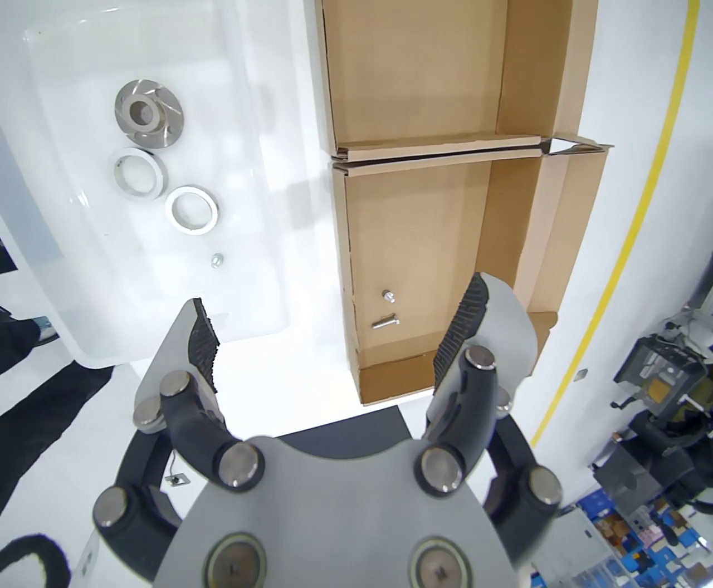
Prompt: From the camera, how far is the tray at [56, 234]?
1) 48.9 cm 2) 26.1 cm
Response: 2)

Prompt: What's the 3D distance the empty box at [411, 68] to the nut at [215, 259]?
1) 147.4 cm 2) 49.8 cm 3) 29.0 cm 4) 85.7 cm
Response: 3)

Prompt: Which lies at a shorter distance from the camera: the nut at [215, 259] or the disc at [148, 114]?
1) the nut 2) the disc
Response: 2)

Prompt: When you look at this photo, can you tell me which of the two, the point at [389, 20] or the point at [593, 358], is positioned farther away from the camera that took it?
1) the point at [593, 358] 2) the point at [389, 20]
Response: 1)

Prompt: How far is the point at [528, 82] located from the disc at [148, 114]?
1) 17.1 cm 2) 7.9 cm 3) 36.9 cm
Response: 3)

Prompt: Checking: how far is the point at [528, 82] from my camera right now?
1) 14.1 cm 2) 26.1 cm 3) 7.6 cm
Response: 2)

